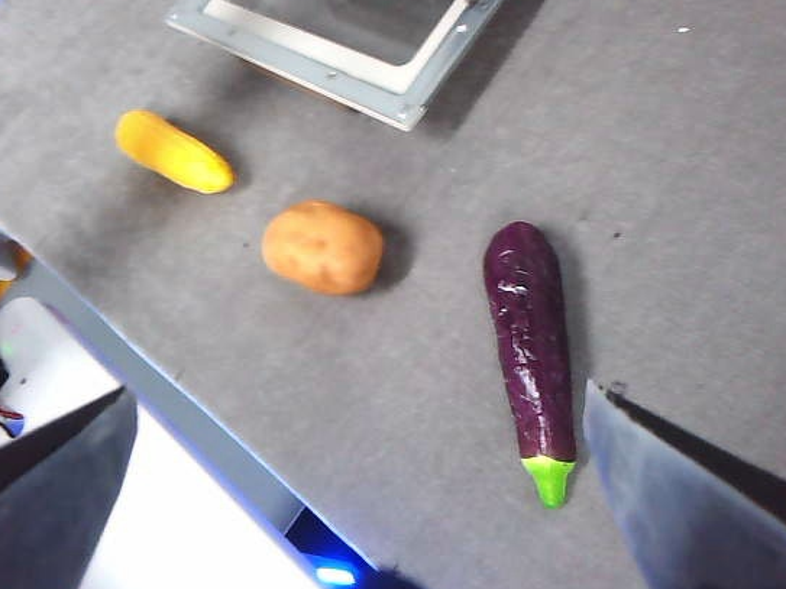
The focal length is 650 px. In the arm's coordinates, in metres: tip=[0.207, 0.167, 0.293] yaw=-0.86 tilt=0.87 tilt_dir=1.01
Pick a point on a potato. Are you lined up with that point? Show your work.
Potato: at (324, 248)
Where the gripper would land if it went straight down: (525, 523)
Gap right in the picture ≈ -0.108 m
Gap up in the picture ≈ 0.168 m
Picture right, in the arm's axes = (cos(yaw), sin(yaw)) = (cos(-0.86), sin(-0.86)) = (0.652, -0.758)
Picture up, in the arm's axes = (-sin(yaw), cos(yaw)) = (0.758, 0.652)
Move = gap right · picture right + gap up · picture up = -0.108 · (0.652, -0.758) + 0.168 · (0.758, 0.652) = (0.057, 0.191) m
Goal = tip + move = (0.207, 0.167) + (0.057, 0.191) = (0.264, 0.358) m
Distance to move = √(0.057² + 0.191²) = 0.199 m
Lined up (within 0.02 m)? 0.199 ≥ 0.02, so no
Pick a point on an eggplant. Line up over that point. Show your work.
Eggplant: at (521, 262)
Where the gripper would land if it went straight down: (525, 523)
Gap right in the picture ≈ 0.017 m
Gap up in the picture ≈ 0.142 m
Picture right, in the arm's axes = (cos(yaw), sin(yaw)) = (cos(-0.86), sin(-0.86)) = (0.652, -0.758)
Picture up, in the arm's axes = (-sin(yaw), cos(yaw)) = (0.758, 0.652)
Move = gap right · picture right + gap up · picture up = 0.017 · (0.652, -0.758) + 0.142 · (0.758, 0.652) = (0.119, 0.080) m
Goal = tip + move = (0.207, 0.167) + (0.119, 0.080) = (0.326, 0.247) m
Distance to move = √(0.119² + 0.080²) = 0.143 m
Lined up to begin with (within 0.02 m)? 0.143 ≥ 0.02, so no
